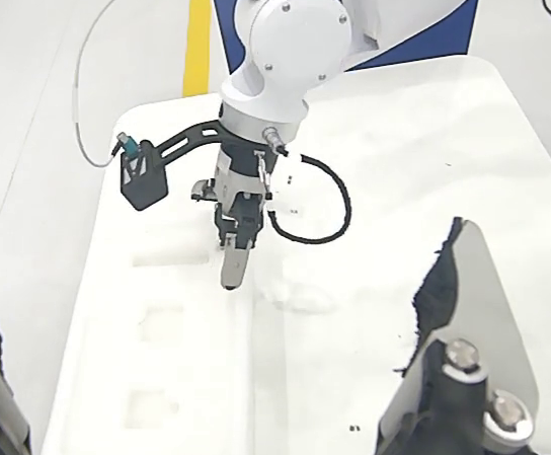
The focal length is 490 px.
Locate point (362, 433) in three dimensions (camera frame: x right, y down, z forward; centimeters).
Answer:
(7.9, 19.0, 47.6)

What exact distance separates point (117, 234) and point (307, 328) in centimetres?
25.9

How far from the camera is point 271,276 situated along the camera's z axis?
584mm

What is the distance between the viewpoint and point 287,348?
531mm

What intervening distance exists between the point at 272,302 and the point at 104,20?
6.587 feet

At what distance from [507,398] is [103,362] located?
477 millimetres

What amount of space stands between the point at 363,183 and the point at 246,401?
1.052 feet

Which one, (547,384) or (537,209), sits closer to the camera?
(547,384)

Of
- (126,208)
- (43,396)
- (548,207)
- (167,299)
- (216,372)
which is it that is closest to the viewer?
(216,372)

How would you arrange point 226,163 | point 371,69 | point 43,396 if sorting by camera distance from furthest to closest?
point 43,396, point 371,69, point 226,163

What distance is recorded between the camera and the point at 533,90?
5.150 feet

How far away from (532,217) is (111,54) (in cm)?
180.0

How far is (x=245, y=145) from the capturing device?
1.394ft

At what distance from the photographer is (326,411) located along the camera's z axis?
1.608 feet

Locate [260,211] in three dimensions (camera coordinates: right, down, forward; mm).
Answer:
(-14, -15, 458)

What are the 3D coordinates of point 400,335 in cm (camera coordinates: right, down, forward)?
(12.7, 11.1, 52.9)

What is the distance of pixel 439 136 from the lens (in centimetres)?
68.5

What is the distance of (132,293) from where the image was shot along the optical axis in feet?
1.806

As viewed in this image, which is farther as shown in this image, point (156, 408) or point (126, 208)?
point (126, 208)

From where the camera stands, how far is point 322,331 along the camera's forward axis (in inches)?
21.20

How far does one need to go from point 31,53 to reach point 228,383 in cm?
206.6

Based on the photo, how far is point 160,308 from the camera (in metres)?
0.537
